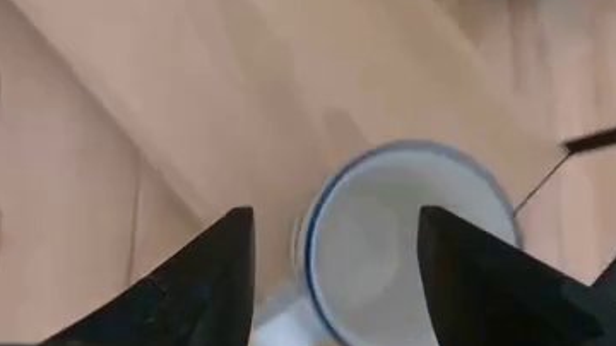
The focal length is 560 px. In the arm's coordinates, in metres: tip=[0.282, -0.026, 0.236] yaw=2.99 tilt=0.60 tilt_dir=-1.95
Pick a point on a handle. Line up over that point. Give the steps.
Handle: pixel (288, 328)
Spot straight below the gripper: (246, 248)
Offset right in the picture ≈ 0.006 m
Offset up in the picture ≈ -0.031 m
Picture right, in the arm's axes = (cos(yaw), sin(yaw)) = (cos(2.99), sin(2.99)) = (-0.989, 0.151)
Picture up, in the arm's axes = (-sin(yaw), cos(yaw)) = (-0.151, -0.989)
Move = offset right · picture right + offset up · picture up = 0.006 · (-0.989, 0.151) + (-0.031) · (-0.151, -0.989) = (-0.001, 0.032) m
Target = tip + move = (0.282, -0.026) + (-0.001, 0.032) = (0.281, 0.006) m
Length of the move = √((-0.001)² + 0.032²) = 0.032 m
Lined up before the move (within 0.02 m)? 0.032 ≥ 0.02, so no
